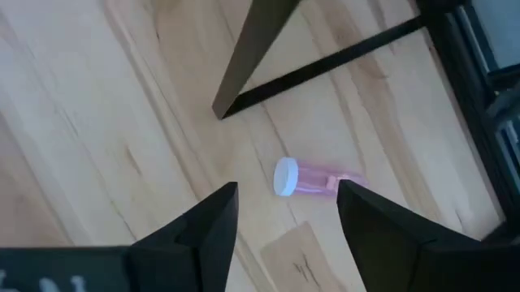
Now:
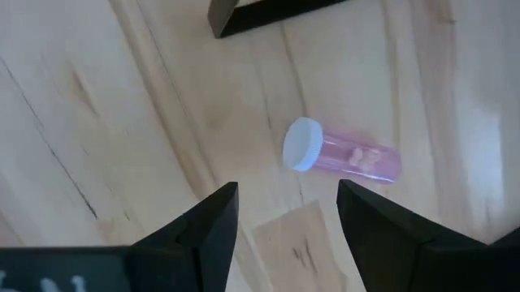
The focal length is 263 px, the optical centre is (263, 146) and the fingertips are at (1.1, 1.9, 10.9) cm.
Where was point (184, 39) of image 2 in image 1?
[198, 123]
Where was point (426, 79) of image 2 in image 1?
[374, 118]
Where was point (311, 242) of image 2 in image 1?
[309, 258]
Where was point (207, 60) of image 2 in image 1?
[214, 133]
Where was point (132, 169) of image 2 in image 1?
[166, 209]
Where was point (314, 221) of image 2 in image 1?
[308, 239]
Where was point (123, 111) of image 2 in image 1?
[158, 170]
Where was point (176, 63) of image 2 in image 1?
[194, 137]
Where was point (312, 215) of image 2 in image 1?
[306, 234]
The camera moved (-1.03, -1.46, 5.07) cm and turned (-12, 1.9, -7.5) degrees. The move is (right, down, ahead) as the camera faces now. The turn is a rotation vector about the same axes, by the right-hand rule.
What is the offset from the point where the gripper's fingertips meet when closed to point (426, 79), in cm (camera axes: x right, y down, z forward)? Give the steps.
In image 1: (374, 118)
Lens distortion: small
Corrected for the turn = (374, 118) rotated by (12, -1.9, 7.5) degrees = (374, 76)
Parallax in x = 374 - 426 = -52 px
Pixels from centre = 374 - 263 = 111 px
Depth = (focal length · move right - pixels from centre · move ahead) / parallax = (263 · (-1.03) - 111 · 5.07) / (-52) = (-270.89 - 562.77) / (-52) = -833.66 / (-52) = 16.0 cm
Right of the camera = (x - centre x) · depth / focal length = (426 - 263) · 16.0 / 263 = 9.9 cm
Down from the camera = (y - centre y) · depth / focal length = (79 - 146) · 16.0 / 263 = -4.1 cm
From the fingertips = (right, down, depth) - fingertips = (9.9, -4.1, 16.0) - (1.1, 1.9, 10.9) = (8.8, -6.0, 5.1) cm
Between the fingers? no
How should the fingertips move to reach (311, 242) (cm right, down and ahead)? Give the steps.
In image 1: (309, 258)
Lens distortion: small
Corrected for the turn = (309, 258) rotated by (12, -1.9, 7.5) degrees = (287, 201)
Parallax in y = 201 - 242 = -41 px
Pixels from centre = 201 - 146 = 55 px
Depth = (focal length · move down - pixels from centre · move ahead) / parallax = (263 · (-1.46) - 55 · 5.07) / (-41) = (-383.98 - 278.85) / (-41) = -662.83 / (-41) = 16.2 cm
Right of the camera = (x - centre x) · depth / focal length = (311 - 263) · 16.2 / 263 = 3.0 cm
Down from the camera = (y - centre y) · depth / focal length = (242 - 146) · 16.2 / 263 = 5.9 cm
From the fingertips = (right, down, depth) - fingertips = (3.0, 5.9, 16.2) - (1.1, 1.9, 10.9) = (1.9, 4.0, 5.3) cm
Between the fingers? no
